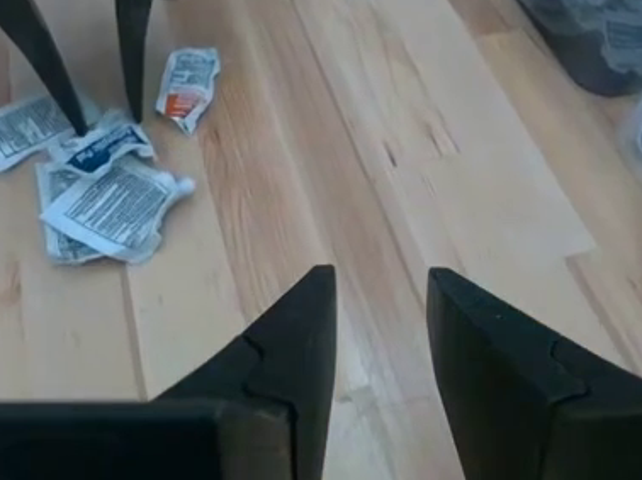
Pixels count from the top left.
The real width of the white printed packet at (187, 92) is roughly 27 mm.
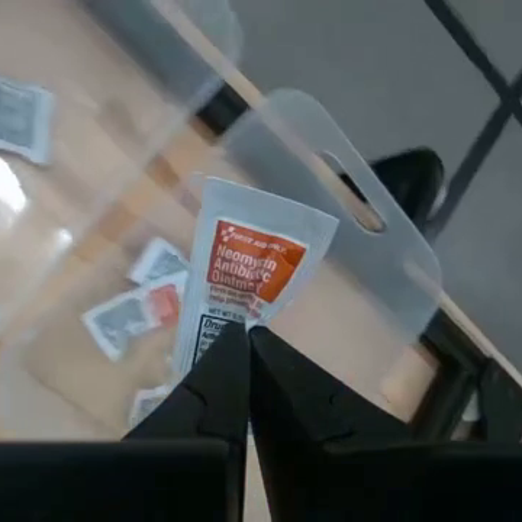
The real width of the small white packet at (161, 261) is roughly 28 mm.
